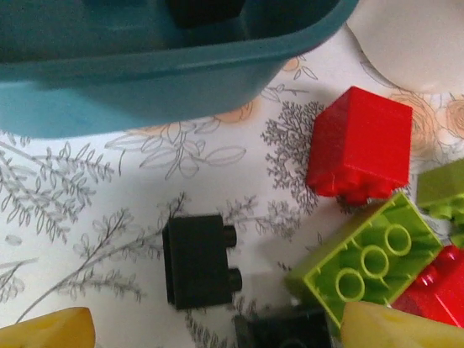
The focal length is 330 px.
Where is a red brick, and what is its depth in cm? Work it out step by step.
Position in the image: (360, 144)
Endpoints: (353, 204), (370, 92)
Apparent size = sqrt((370 - 353)**2 + (204 - 92)**2) = 113 px
Real size ~ 5.1 cm
Depth = focal length * real size / apparent size = 330 * 5.1 / 113 = 14.9 cm
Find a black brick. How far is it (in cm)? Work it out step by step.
Position in the image: (198, 260)
Endpoints: (197, 216), (206, 306)
Apparent size = sqrt((206 - 197)**2 + (306 - 216)**2) = 90 px
Real size ~ 3.1 cm
Depth = focal length * real size / apparent size = 330 * 3.1 / 90 = 11.4 cm
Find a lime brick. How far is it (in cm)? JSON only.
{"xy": [364, 264], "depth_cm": 13.4}
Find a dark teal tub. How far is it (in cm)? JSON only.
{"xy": [133, 75], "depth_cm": 8.3}
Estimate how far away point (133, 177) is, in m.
0.144
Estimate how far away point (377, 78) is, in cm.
18.5
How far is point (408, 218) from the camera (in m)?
0.146
